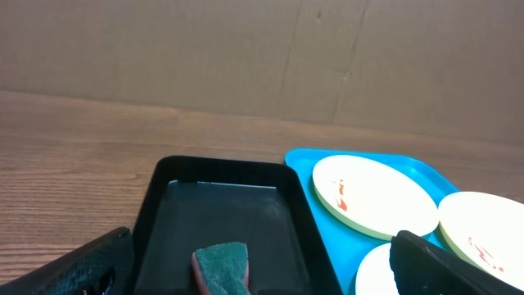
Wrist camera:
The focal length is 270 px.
in-plane offset from the gripper axis to the sponge	Left 4.0 cm, then down 13.0 cm
jaw tips to the sponge forward along the gripper's axis	10.3 cm
required lateral move for the black tray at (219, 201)	Left
approach-axis distance from the gripper tips to the black tray	21.5 cm
